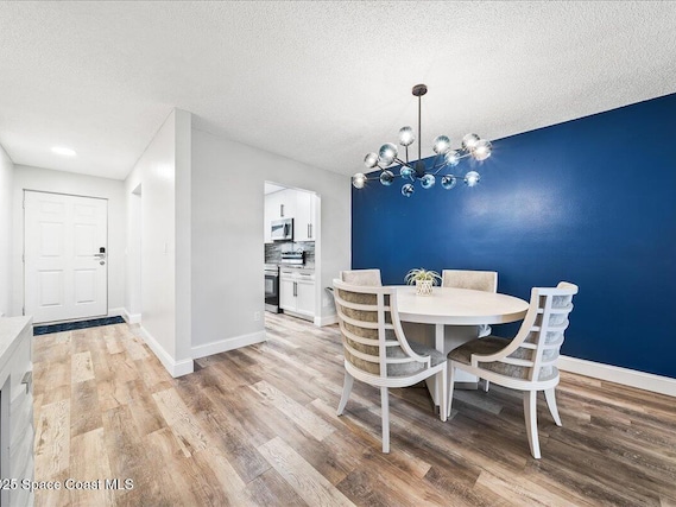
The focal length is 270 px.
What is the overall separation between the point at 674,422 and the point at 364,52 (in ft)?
10.6

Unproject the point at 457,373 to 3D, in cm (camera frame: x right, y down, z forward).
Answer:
(102, 101, 226)

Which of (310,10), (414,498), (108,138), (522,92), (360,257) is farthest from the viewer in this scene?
(360,257)

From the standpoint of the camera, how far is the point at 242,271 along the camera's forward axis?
336 centimetres

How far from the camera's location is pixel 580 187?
2.51 meters

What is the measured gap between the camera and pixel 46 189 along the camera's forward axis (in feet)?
14.6

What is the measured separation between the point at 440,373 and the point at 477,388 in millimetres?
708

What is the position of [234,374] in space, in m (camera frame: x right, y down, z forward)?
(-0.94, 1.12, 2.59)

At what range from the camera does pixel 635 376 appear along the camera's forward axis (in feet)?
7.25

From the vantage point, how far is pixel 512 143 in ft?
9.64

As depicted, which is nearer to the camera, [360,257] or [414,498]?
[414,498]

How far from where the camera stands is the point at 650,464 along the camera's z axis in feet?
4.57

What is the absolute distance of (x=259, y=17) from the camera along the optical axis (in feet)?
5.13

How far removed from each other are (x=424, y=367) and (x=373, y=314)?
20.3 inches

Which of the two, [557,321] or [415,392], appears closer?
[557,321]

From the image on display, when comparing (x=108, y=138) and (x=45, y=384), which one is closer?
(x=45, y=384)

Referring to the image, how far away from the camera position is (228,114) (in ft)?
8.77

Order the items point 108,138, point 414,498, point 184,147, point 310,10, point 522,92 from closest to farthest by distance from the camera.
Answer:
point 414,498
point 310,10
point 522,92
point 184,147
point 108,138

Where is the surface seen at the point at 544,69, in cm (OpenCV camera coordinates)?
(149, -132, 189)

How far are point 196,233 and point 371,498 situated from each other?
2723mm

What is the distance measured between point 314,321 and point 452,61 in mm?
3649

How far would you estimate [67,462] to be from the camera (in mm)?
1571

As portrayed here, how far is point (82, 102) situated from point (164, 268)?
1584 mm
